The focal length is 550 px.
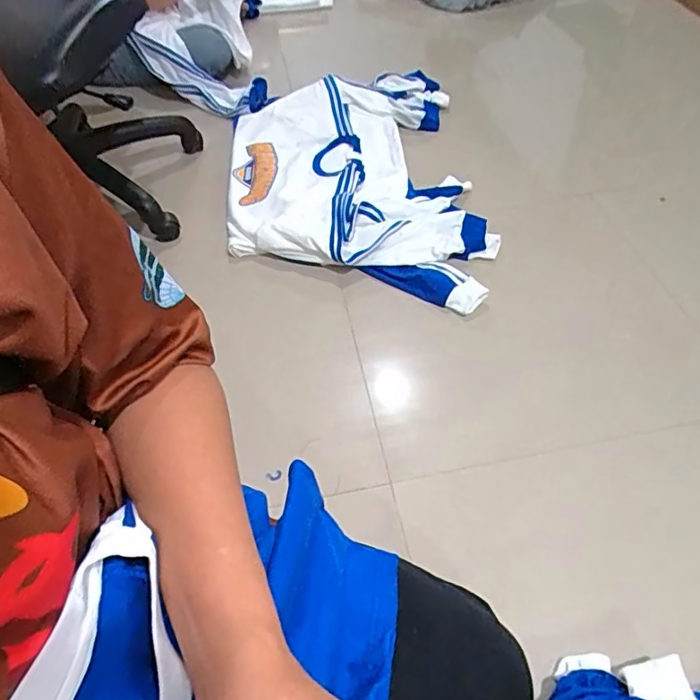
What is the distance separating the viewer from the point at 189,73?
63.62 inches

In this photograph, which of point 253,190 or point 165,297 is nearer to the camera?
point 165,297

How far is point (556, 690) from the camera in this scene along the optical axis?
2.030 ft

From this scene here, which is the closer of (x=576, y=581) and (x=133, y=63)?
(x=576, y=581)

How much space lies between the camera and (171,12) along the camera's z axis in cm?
177.1

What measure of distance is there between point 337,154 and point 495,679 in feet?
3.712

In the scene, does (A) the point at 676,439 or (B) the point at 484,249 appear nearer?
(A) the point at 676,439

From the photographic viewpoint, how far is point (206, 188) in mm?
1379

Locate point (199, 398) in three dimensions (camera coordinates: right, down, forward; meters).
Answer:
(-0.107, 0.034, 0.390)

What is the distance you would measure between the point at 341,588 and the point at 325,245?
77.1 cm

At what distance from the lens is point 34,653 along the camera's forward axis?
0.834ft

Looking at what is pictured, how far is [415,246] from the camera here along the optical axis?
3.650ft

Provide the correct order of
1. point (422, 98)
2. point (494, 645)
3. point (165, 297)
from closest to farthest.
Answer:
point (165, 297)
point (494, 645)
point (422, 98)

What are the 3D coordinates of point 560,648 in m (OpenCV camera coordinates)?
(0.261, 0.369, 0.680)

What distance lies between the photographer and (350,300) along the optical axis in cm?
117.8

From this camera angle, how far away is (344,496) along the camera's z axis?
82.4 cm

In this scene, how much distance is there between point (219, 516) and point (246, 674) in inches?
3.55

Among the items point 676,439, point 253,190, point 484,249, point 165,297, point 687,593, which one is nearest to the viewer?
point 165,297

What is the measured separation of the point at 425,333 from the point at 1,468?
3.155 feet

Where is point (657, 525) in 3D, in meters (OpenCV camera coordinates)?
(0.441, 0.251, 0.792)

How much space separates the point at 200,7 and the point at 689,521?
6.581 feet

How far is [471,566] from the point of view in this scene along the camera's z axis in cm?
75.1

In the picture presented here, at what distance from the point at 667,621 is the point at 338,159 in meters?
1.094
